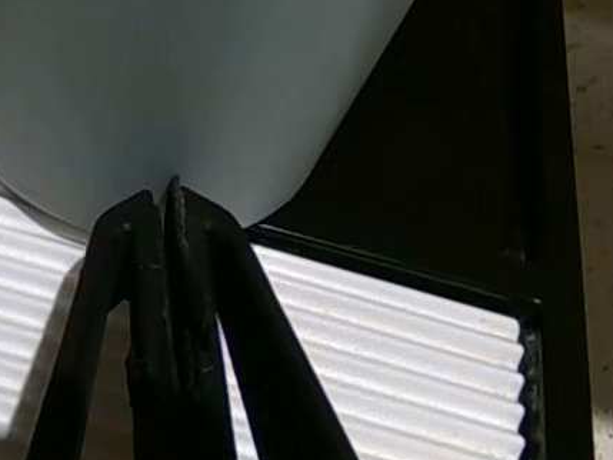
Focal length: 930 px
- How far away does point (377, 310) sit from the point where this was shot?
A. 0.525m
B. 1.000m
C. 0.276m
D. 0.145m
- D. 0.145m
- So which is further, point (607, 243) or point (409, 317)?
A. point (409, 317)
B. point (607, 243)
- B. point (607, 243)
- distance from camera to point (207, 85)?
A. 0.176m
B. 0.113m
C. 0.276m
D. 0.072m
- B. 0.113m
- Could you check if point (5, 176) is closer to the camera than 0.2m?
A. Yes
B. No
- A. Yes
